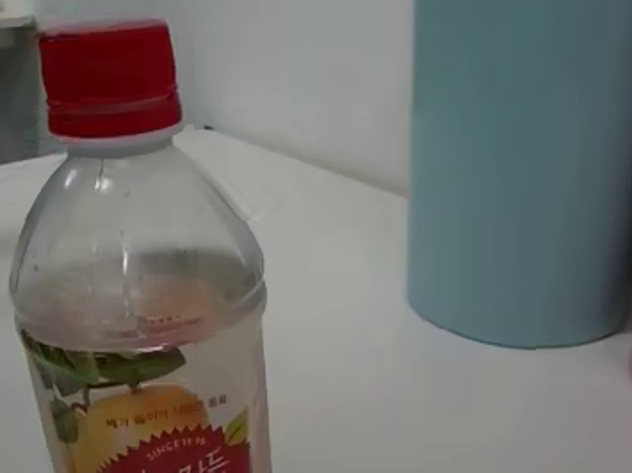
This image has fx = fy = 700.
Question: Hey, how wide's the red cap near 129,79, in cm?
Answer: Maybe 2.9 centimetres.

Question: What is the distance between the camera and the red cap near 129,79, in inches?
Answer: 6.0 inches.

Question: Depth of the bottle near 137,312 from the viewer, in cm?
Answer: Its depth is about 16.5 centimetres.

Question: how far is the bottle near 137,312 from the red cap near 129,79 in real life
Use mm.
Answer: About 52 millimetres, straight-line.

